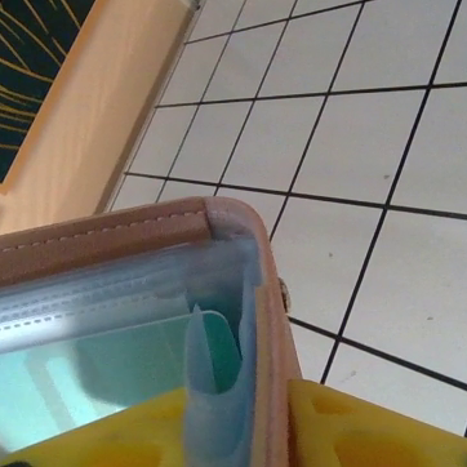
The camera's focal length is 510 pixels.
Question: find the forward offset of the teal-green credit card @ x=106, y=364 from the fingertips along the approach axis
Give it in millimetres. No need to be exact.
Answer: Looks like 7 mm.

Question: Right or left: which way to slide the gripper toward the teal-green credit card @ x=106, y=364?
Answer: That's left.

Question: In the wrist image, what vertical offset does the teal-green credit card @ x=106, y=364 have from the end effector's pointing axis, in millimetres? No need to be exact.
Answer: Jog 5 mm up.

